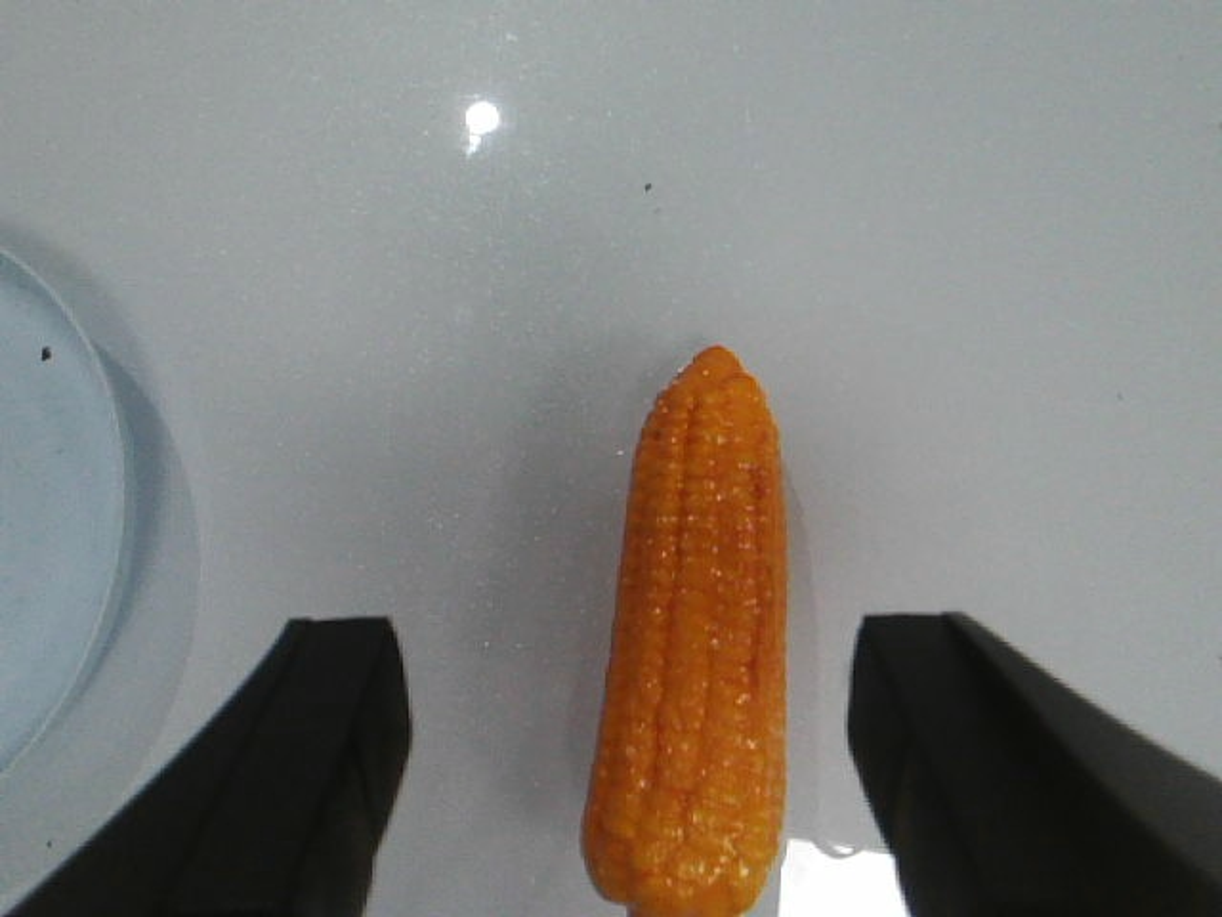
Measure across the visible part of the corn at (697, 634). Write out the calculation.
Real span ≈ 4.1 cm
Edges: (616, 623), (788, 647)
Apparent span = √((788 − 616)² + (647 − 623)²) = 174 px
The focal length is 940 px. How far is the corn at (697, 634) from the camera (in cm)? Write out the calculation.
Distance = focal length × real span / apparent span = 940 × 4.1 / 174 = 22.1 cm
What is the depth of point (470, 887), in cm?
25.1
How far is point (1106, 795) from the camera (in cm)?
7.5
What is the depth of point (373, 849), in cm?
9.6
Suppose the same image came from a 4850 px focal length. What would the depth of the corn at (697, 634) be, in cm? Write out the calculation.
Distance = focal length × real span / apparent span = 4850 × 4.1 / 174 = 114.3 cm
